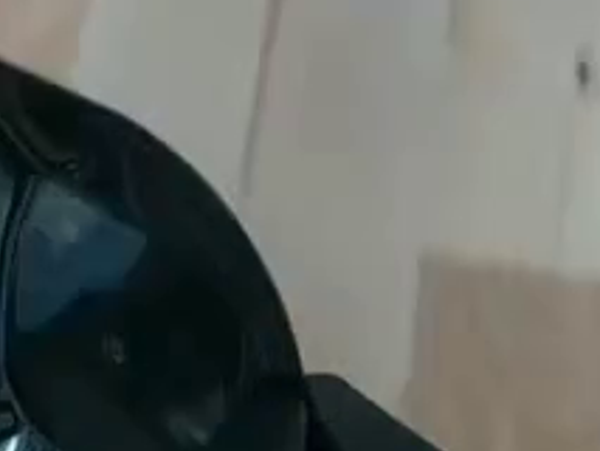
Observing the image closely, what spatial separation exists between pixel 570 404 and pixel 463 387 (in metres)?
0.02

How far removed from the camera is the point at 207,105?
21.8 centimetres

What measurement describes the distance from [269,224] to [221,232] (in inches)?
3.95

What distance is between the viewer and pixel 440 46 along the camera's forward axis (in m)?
0.23

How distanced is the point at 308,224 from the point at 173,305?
0.10 metres

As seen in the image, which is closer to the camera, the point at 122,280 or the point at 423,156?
the point at 122,280

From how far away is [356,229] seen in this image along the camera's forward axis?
0.702 feet

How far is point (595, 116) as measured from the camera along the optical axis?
0.23m

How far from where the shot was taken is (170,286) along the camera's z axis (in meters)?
0.11

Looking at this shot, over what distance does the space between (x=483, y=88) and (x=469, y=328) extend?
0.190 ft

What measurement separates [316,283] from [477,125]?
0.178 ft

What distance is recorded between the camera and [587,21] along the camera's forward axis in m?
0.23

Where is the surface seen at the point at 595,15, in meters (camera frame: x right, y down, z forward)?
(0.071, -0.051, 0.231)

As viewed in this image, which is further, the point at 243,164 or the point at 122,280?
the point at 243,164

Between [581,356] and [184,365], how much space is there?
0.13 metres

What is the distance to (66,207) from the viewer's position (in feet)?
0.37

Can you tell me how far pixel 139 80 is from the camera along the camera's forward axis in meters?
0.22

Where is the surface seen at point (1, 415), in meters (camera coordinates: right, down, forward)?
(-0.038, 0.024, 0.114)

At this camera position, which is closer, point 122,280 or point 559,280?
point 122,280

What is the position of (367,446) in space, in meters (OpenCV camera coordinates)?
(0.006, 0.020, 0.084)

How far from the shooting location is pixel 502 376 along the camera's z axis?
0.21 m
